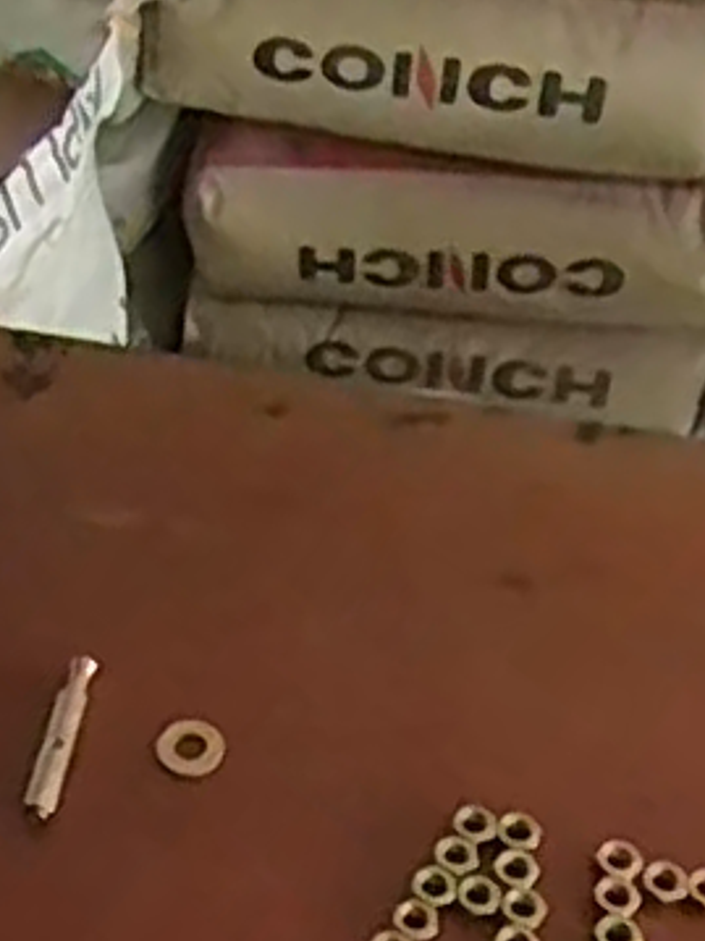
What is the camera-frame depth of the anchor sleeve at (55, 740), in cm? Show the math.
Edges: (83, 655), (35, 822)
True span across the view ~ 4.4 cm
Span in the image = sqrt((83 - 35)**2 + (822 - 655)**2) = 174 px
Focal length ~ 1520 px
Distance from the camera = focal length * true span / span in the image = 1520 * 4.4 / 174 = 38.4 cm
